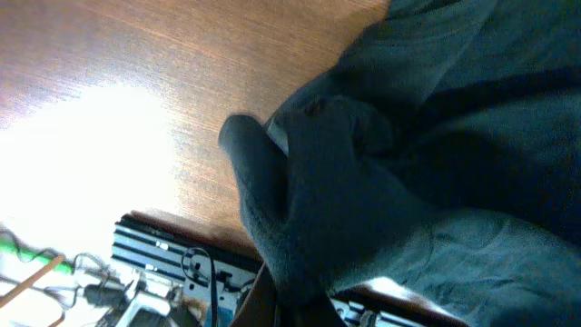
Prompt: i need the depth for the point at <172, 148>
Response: 0.325 m

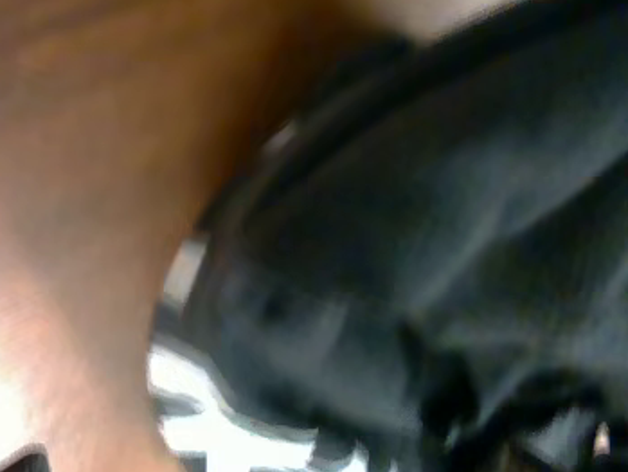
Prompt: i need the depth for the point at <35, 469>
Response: 0.084 m

